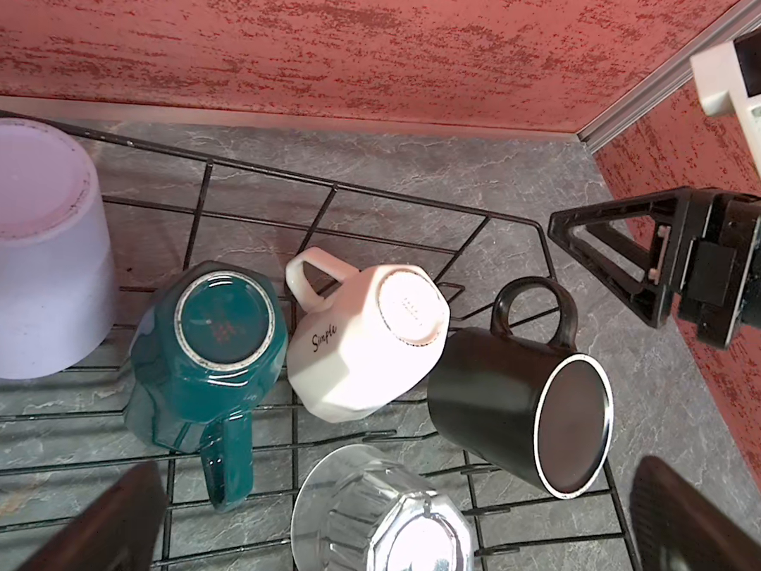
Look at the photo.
If the camera pans steadily, which direction, right or left, keeps the black mug in view the longest?
Right.
Which border of the frame, left or right, lies furthest from the black mug?
Left.
With columns numbered from the left edge, is the column shift that would bring the teal cup to the centre negative or positive?
Positive.
Which side border of the image, right or left, has less space between it and the teal cup?
Left.
